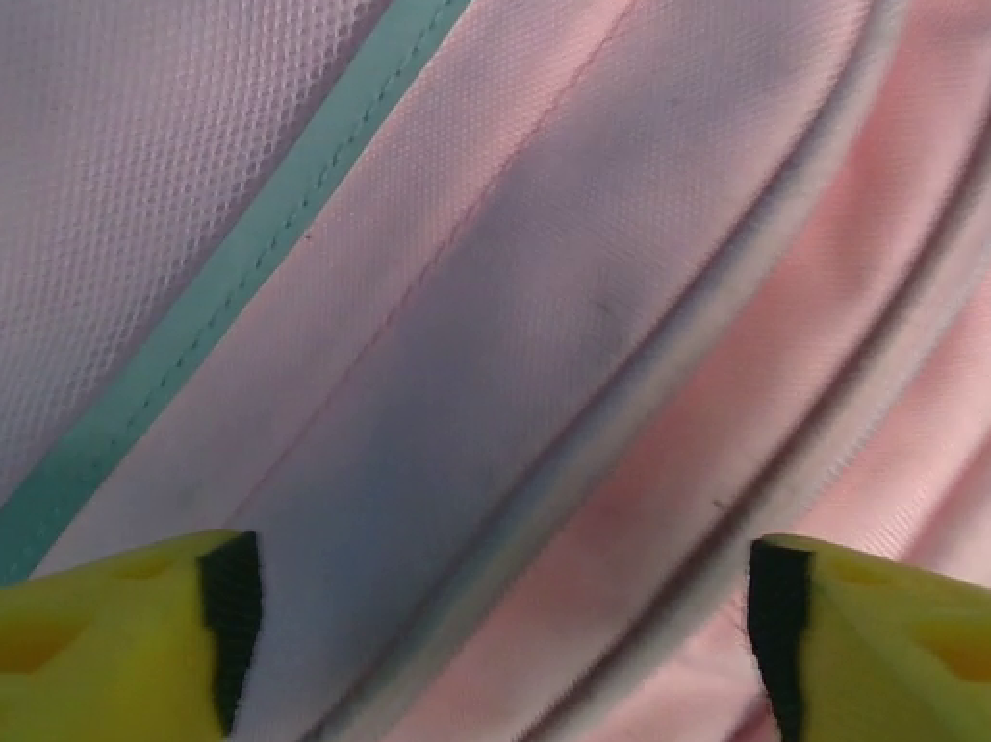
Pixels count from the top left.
* **the pink fabric at (508, 222) z-depth:** 4.2in
* **gripper-frame in-plane gripper move to the pink fabric at (508, 222):** 0.0in to the right, 1.3in up
